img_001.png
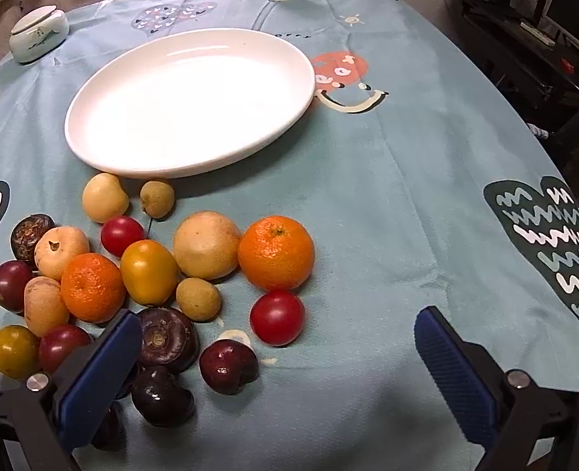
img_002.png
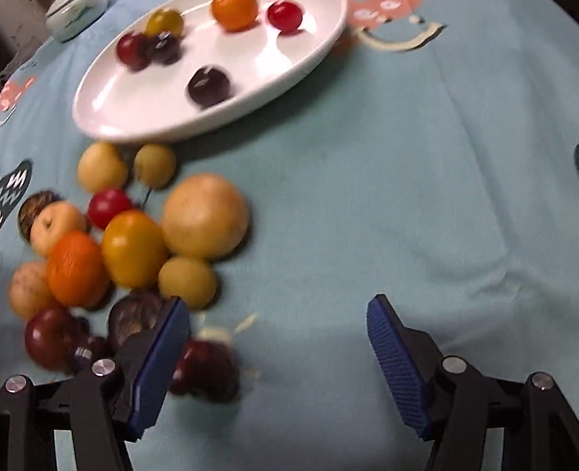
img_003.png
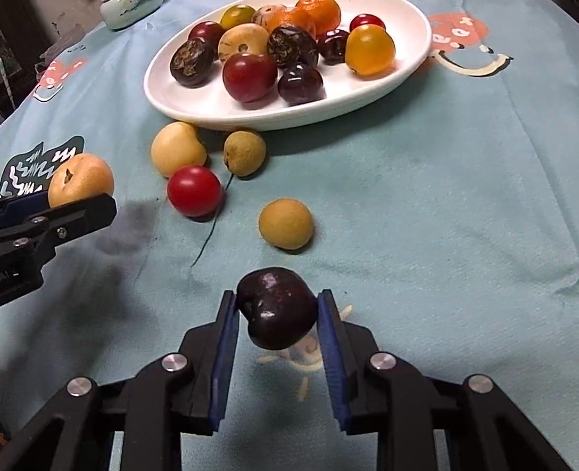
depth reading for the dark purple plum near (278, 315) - 11.1 centimeters.
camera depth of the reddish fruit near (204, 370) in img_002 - 12.5 centimeters.
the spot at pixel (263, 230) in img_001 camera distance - 19.0 centimeters.
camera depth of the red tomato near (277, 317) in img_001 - 17.6 centimeters.
